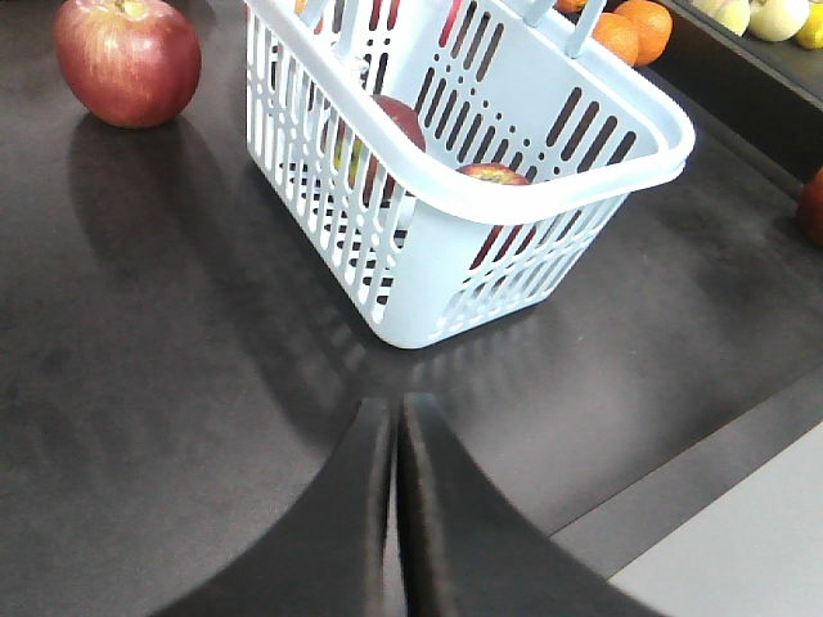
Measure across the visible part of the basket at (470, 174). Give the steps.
Physical span ≈ 26.3 cm
Edge pixels: (264, 174), (678, 174)
Span in pixels = 678 − 264 = 414 px
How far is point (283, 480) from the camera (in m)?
0.32
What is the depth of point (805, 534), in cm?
35.4
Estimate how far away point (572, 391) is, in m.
0.41
